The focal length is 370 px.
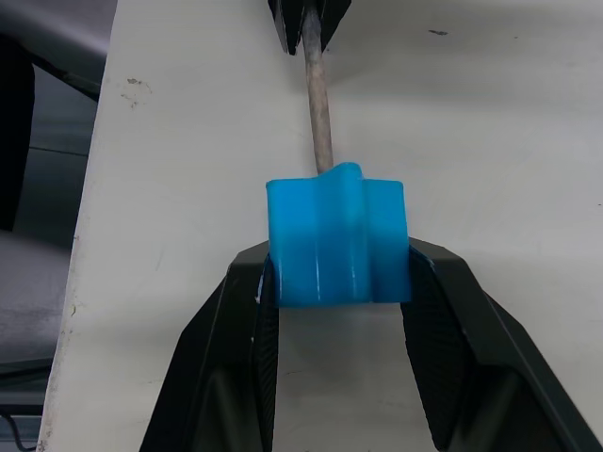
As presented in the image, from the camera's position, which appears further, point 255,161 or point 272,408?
point 255,161

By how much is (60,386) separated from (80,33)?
28.2 centimetres

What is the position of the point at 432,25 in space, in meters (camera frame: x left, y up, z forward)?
(-0.044, 0.066, 0.120)

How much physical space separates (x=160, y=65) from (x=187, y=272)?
6.3 cm

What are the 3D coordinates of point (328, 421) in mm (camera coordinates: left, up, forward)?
(-7, -49, 90)

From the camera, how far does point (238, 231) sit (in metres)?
0.100

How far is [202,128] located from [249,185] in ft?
0.073

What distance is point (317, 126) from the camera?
9.9 cm

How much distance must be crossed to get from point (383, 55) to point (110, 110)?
3.33 inches

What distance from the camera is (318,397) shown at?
9.2cm

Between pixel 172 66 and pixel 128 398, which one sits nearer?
pixel 128 398

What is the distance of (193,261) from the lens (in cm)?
9.8

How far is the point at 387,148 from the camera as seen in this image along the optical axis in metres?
0.108

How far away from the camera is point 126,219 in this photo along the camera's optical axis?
9.9 cm

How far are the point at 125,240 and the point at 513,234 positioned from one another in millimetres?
109

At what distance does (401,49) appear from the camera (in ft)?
0.382

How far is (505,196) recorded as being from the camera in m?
0.109

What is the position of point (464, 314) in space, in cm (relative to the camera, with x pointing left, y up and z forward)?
(-2.8, -1.6, 6.3)

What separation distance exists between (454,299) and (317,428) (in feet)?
0.164

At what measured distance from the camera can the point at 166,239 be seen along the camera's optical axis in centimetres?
9.8

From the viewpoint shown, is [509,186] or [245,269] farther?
[509,186]
